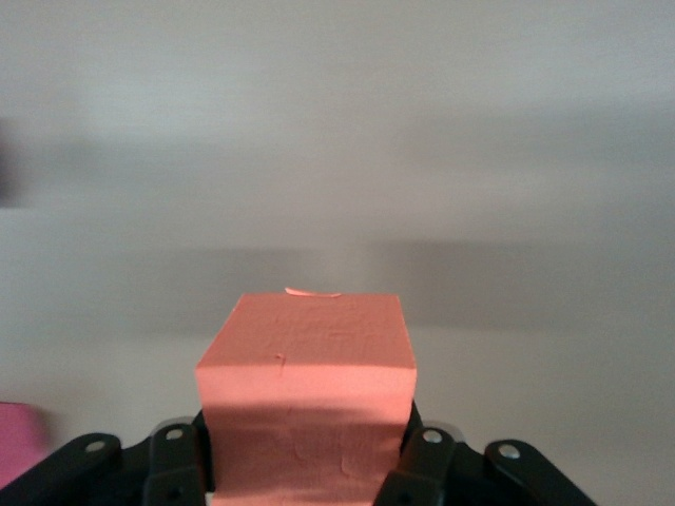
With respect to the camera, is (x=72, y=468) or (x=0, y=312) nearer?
(x=72, y=468)

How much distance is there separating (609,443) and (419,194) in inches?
9.26

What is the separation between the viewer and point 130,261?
28.8 centimetres

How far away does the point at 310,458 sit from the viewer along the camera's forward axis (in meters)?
0.12

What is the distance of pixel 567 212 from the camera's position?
0.25 meters

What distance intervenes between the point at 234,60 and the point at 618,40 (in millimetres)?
212

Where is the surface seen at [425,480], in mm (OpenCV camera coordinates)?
(19, 49, 89)

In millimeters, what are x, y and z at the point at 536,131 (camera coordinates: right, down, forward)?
(113, -73, 235)

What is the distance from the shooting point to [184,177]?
26.4 centimetres

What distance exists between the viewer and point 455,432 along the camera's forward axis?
307mm

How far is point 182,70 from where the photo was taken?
24.3 centimetres

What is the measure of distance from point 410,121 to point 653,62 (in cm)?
13.2

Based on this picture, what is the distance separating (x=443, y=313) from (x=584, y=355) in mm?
102

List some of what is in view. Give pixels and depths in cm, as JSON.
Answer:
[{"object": "small matte orange foam cube", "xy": [307, 395], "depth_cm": 11.6}]

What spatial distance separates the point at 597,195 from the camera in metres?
0.24

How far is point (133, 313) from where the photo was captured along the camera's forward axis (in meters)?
0.30

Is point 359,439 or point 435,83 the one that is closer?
point 359,439

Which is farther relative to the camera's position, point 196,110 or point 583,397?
point 583,397
